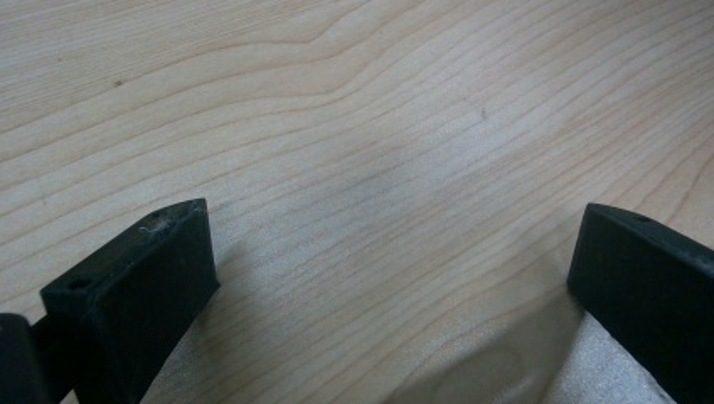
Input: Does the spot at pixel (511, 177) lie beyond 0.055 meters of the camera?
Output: yes
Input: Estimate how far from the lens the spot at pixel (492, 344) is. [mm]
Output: It's about 90 millimeters away.
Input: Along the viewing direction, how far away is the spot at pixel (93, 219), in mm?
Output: The depth is 103 millimeters.
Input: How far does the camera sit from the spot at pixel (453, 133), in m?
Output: Around 0.116 meters.
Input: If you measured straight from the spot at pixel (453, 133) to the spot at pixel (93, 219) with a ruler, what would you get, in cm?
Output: Roughly 11.0 centimeters in a straight line.
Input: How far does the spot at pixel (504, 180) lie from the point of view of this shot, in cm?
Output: The camera is 10.9 centimeters from the spot at pixel (504, 180).
